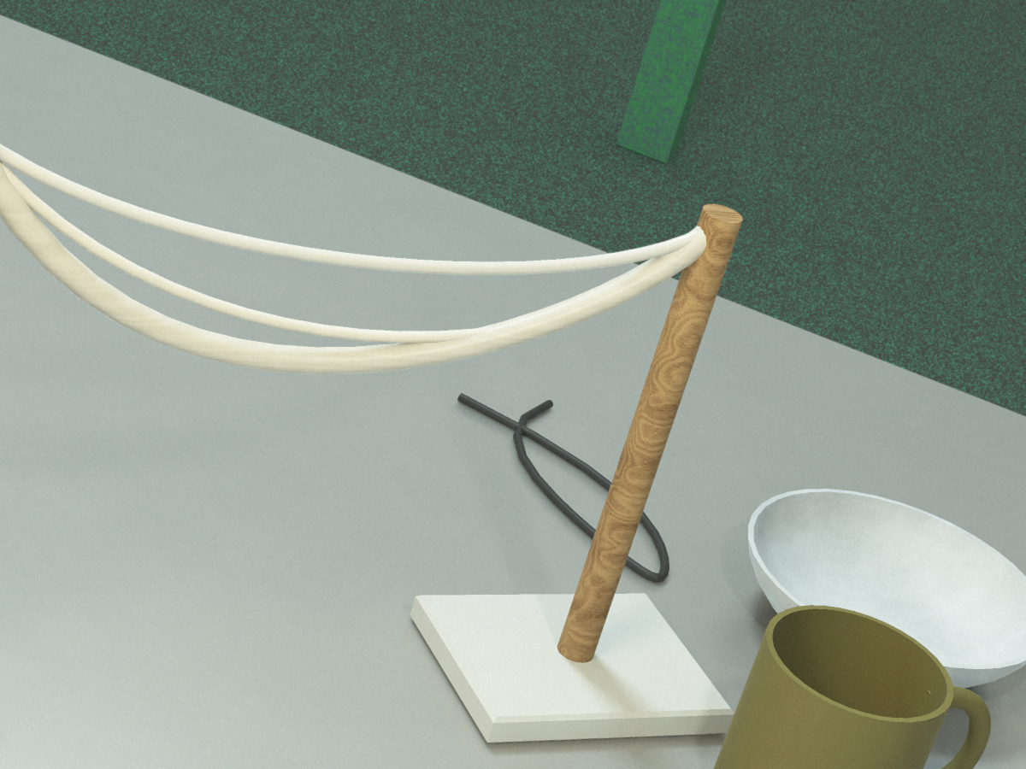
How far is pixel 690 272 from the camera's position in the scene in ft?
3.51

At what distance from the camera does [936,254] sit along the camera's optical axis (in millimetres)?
4030

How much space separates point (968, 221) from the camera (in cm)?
421.1

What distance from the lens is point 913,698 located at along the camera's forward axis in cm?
111.0

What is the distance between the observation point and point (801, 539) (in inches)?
51.89

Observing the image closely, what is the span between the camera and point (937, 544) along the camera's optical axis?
1334 mm

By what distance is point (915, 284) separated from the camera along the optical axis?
3.88 metres

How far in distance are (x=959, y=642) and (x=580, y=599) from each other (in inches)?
10.06

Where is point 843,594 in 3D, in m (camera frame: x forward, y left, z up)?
(1.309, -0.178, -0.113)

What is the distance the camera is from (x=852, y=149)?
4.38 meters

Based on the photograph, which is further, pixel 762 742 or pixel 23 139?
pixel 23 139

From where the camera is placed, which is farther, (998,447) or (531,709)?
(998,447)

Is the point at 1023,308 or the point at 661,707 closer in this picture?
the point at 661,707

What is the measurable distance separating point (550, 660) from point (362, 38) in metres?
3.15

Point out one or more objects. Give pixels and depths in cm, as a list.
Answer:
- bowl [894, 575]: 132.9 cm

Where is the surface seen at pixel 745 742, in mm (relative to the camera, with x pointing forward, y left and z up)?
(1080, -103, -159)

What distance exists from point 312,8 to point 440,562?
3144 millimetres

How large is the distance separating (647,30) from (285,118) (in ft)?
3.66
